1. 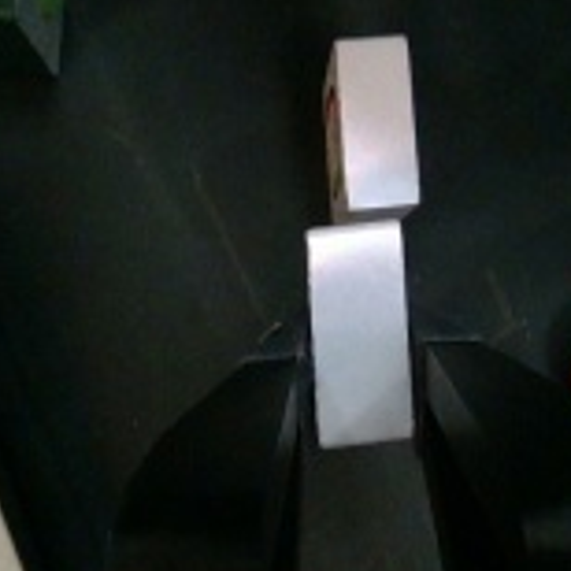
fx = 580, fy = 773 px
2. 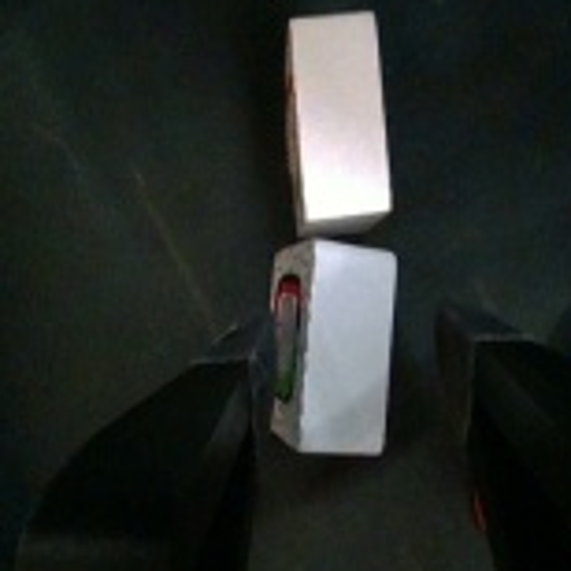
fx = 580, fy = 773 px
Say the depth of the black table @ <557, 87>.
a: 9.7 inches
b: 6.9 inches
b: 6.9 inches
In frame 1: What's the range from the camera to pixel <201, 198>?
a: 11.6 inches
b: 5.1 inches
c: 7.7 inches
c: 7.7 inches
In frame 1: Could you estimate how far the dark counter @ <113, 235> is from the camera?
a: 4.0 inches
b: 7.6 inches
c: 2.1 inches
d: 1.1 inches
b: 7.6 inches
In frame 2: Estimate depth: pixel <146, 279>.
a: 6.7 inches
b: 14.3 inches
a: 6.7 inches
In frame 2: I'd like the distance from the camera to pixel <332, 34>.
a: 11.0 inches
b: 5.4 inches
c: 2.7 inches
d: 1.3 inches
b: 5.4 inches
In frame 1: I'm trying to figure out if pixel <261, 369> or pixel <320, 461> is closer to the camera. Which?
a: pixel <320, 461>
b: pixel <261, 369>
b: pixel <261, 369>
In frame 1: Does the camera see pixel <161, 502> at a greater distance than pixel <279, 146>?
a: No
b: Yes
a: No
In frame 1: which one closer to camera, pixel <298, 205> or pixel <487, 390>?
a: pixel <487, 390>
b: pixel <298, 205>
a: pixel <487, 390>
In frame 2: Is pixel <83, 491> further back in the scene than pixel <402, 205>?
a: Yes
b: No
b: No
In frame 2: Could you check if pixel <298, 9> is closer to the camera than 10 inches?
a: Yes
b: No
a: Yes
